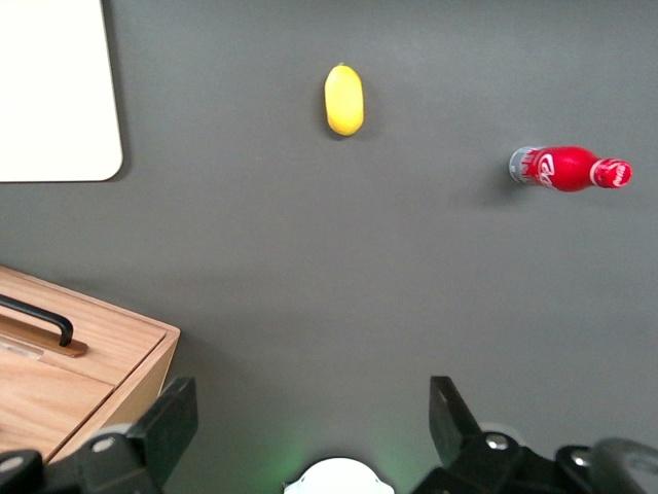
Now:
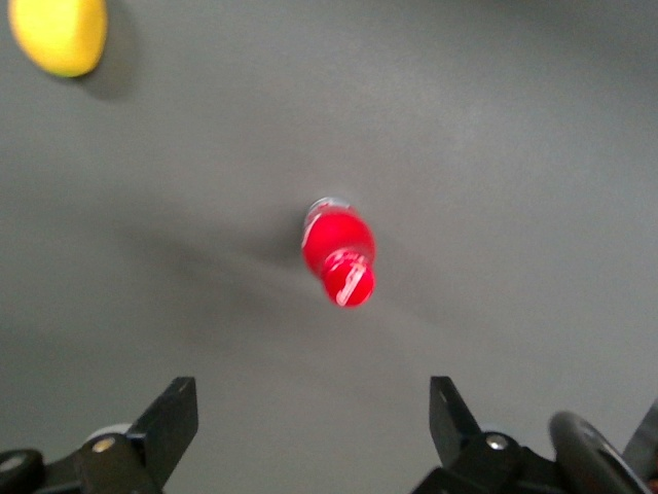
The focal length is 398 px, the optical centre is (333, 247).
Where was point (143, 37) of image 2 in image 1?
[382, 94]
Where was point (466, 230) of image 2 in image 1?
[618, 134]
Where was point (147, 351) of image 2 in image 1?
[430, 288]
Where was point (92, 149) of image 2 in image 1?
[368, 173]
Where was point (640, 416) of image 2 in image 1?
out of view
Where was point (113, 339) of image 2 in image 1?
[407, 288]
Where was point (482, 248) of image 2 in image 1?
[633, 142]
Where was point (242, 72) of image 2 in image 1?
[445, 90]
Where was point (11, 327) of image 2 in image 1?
[346, 300]
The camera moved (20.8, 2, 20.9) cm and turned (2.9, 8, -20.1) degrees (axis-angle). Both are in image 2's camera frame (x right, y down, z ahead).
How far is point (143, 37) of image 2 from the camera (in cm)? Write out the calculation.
In image 1: (382, 94)
Lens distortion: small
Without the rotation = (382, 94) rotated by (-2.9, -8, 20.1) degrees = (371, 134)
Parallax in x = 371 − 143 = 228 px
Pixels from centre = 371 − 333 = 38 px
Depth = (focal length × move right − pixels from centre × move ahead) / parallax = (398 × 20.8 − 38 × 20.9) / 228 = (8278.4 − 794.2) / 228 = 7484.2 / 228 = 32.8 cm
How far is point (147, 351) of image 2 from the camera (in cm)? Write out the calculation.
In image 1: (430, 288)
Lens distortion: small
Without the rotation = (430, 288) rotated by (-2.9, -8, 20.1) degrees = (351, 328)
Parallax in x = 351 − 147 = 204 px
Pixels from centre = 351 − 333 = 18 px
Depth = (focal length × move right − pixels from centre × move ahead) / parallax = (398 × 20.8 − 18 × 20.9) / 204 = (8278.4 − 376.2) / 204 = 7902.2 / 204 = 38.7 cm
